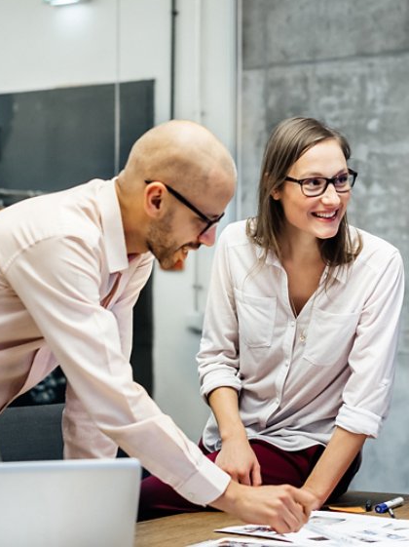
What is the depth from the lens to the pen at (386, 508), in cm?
213.9
